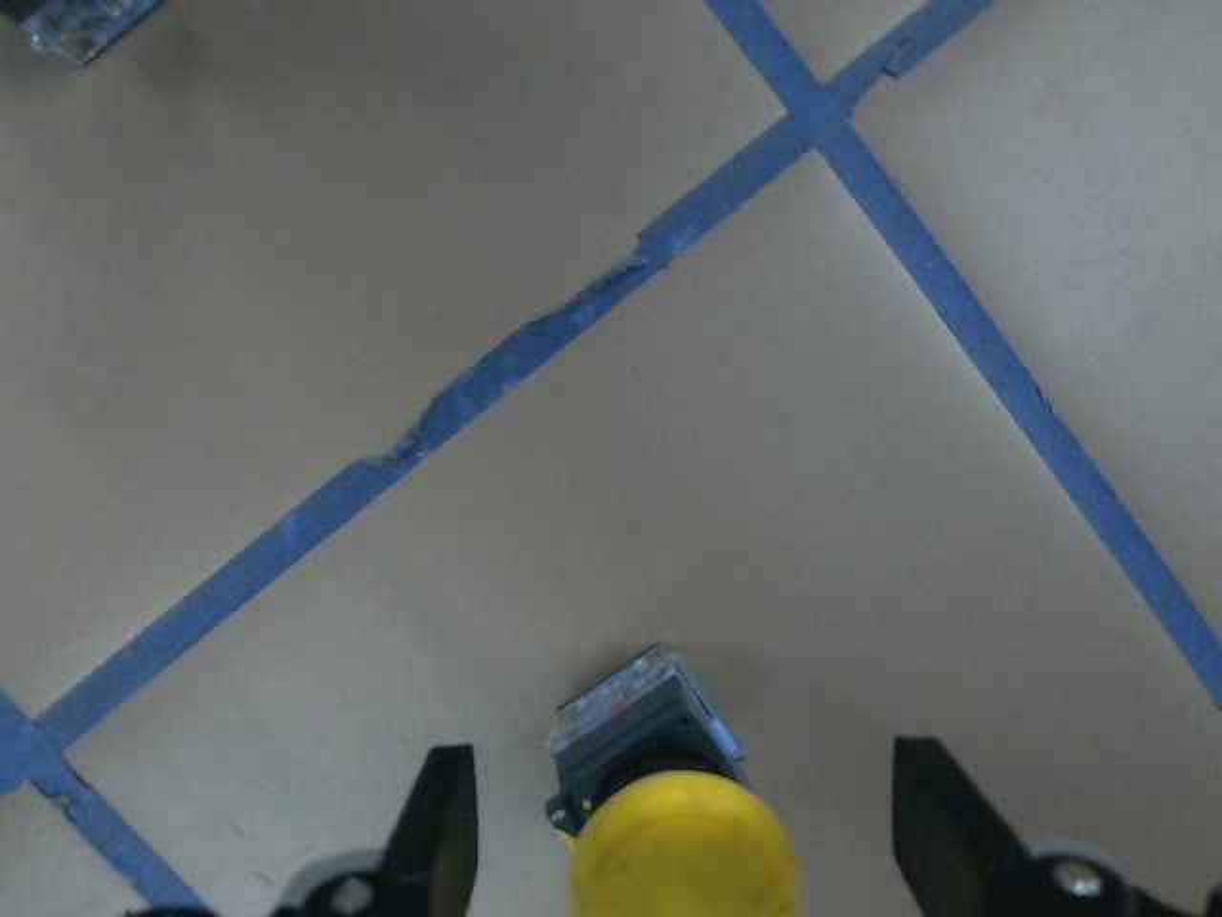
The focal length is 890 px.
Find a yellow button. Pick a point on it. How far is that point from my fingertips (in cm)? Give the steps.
Where the fingertips would meet: pixel (680, 778), depth ~ 16.0 cm
Yellow button: pixel (684, 845), depth ~ 14.4 cm
Ahead = object depth - fingertip depth = 14.4 - 16.0 = -1.6 cm
Right of the fingertips ~ -0.1 cm
Down from the fingertips ~ 0.5 cm
Total distance = sqrt(ahead**2 + right**2 + down**2) = sqrt((-1.6)**2 + (-0.1)**2 + 0.5**2) = 1.7 cm
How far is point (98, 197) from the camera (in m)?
0.197
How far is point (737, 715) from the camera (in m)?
0.220
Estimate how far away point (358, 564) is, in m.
0.209
